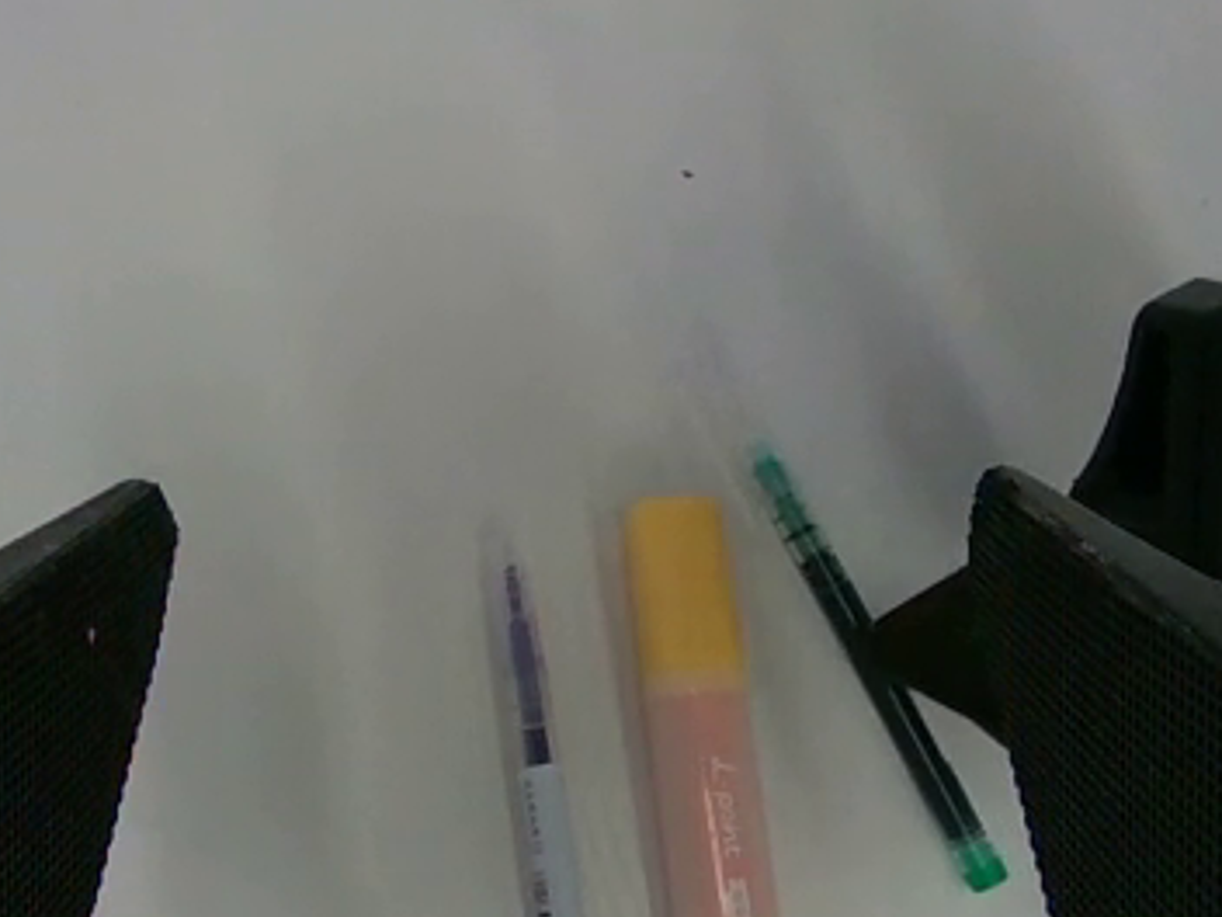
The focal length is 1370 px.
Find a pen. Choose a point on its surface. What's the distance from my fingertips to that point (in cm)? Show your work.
Where the fingertips would meet: pixel (559, 506), depth ≈ 14.9 cm
Pen: pixel (838, 599), depth ≈ 33.2 cm
Ahead = object depth - fingertip depth = 33.2 - 14.9 = 18.3 cm
Right of the fingertips ≈ 6.6 cm
Down from the fingertips ≈ 4.6 cm
Total distance = sqrt(ahead^2 + right^2 + down^2) = sqrt(18.3^2 + 6.6^2 + 4.6^2) = 20.0 cm
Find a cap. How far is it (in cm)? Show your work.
Location: (675, 536)
Opposite edges: (671, 499), (694, 678)
Size in pixels = sqrt((694 - 671)^2 + (678 - 499)^2) = 180 px
Real size ≈ 4.1 cm
Distance = focal length * real size / size in pixels = 1370 * 4.1 / 180 = 31.2 cm
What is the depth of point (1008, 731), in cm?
13.7
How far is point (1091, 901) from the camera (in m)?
0.115
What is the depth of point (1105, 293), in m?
0.396
